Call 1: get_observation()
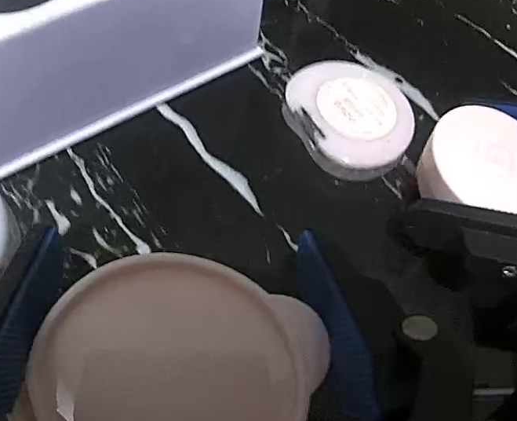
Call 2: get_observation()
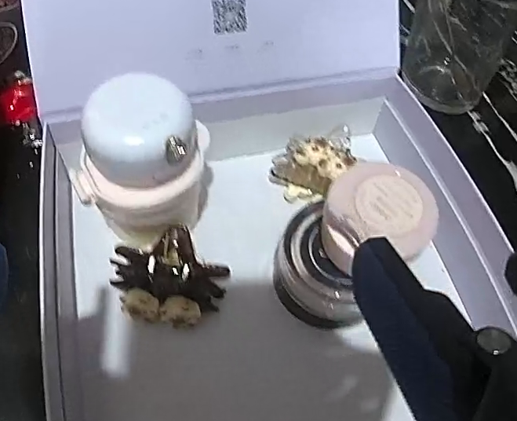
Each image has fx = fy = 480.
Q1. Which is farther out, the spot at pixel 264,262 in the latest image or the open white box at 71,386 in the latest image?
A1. The spot at pixel 264,262 in the latest image

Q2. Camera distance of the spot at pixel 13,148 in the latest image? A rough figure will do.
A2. ~302 mm

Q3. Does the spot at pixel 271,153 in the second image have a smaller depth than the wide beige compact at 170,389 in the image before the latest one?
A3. No

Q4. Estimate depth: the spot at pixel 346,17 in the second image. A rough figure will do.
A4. ~269 mm

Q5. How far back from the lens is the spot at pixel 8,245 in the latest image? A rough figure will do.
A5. ~261 mm

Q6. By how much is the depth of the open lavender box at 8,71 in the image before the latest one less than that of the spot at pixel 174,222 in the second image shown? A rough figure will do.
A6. 98 mm

